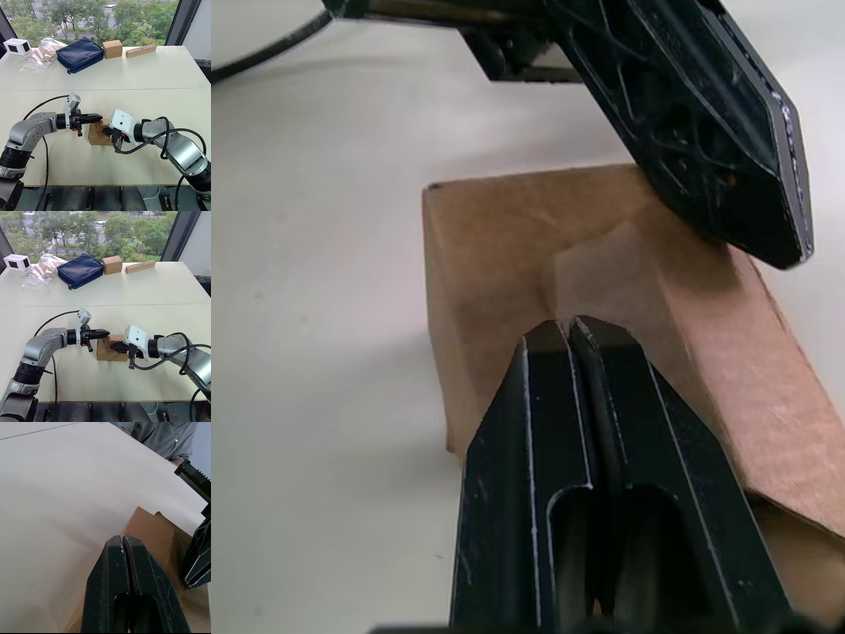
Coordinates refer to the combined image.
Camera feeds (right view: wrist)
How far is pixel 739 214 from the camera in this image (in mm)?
107

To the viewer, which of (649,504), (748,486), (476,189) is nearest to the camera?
(649,504)

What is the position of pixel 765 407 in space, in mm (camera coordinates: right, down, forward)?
(41, 15, 94)

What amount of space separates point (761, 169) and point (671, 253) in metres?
0.022

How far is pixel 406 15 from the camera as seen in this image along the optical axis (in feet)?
0.334

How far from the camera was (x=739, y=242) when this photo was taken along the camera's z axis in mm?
110

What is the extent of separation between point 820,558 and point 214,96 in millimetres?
230

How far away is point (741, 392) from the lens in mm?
95

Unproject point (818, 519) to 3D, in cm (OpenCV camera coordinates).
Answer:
(4.4, 3.1, 8.3)

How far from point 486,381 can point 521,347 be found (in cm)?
1.9

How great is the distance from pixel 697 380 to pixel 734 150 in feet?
0.141

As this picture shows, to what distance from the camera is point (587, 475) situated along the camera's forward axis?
0.062 metres

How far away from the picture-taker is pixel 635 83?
0.356ft

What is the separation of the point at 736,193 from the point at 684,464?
6.2 cm

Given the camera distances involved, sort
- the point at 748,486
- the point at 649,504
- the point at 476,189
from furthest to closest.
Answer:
1. the point at 476,189
2. the point at 748,486
3. the point at 649,504

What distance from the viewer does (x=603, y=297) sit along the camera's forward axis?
0.357 feet

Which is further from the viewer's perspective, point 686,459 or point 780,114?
point 780,114

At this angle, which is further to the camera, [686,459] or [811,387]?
[811,387]

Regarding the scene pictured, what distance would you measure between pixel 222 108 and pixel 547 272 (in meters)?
0.157

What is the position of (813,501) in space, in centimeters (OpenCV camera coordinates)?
(4.4, 2.9, 8.5)

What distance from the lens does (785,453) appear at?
9.0cm

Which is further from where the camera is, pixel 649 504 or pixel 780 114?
pixel 780 114

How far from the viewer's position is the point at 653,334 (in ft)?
0.332
